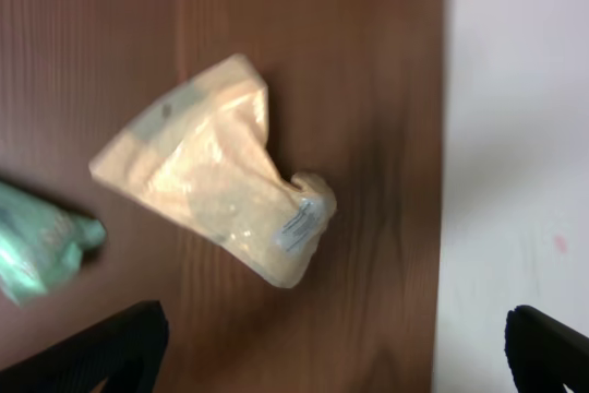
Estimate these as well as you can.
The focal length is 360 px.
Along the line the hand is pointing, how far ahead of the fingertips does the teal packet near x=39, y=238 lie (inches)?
6
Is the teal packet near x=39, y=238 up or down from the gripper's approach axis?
down
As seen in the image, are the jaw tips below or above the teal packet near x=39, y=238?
below
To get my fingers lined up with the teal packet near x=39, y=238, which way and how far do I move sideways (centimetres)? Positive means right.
-22
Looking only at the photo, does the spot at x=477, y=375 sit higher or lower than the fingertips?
lower
